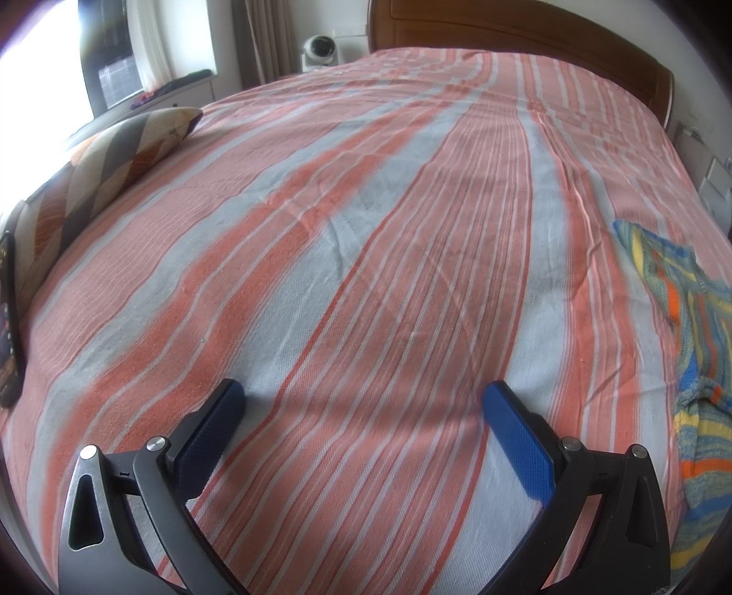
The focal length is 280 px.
Operator: Which is farther from the spot the photo was taken from, point (x=508, y=256) or point (x=545, y=163)?
Robot: Point (x=545, y=163)
Operator: Depth reading at point (x=453, y=440) (millimetres)?
Robot: About 70 millimetres
Operator: camera to point (x=215, y=413) distance pls
Use millimetres.
Robot: About 64 millimetres
Operator: What's the depth to point (x=178, y=202) (millimetres)?
Robot: About 158 millimetres
Operator: Can you tell how far point (x=237, y=346) is from the camera (millimetres)?
Robot: About 90 millimetres
Operator: What's the range from the camera to point (x=390, y=116) (millimetres)?
Robot: About 243 millimetres
Operator: how far away is point (x=178, y=202) from point (x=508, y=256)
Use millimetres.
Robot: About 205 millimetres
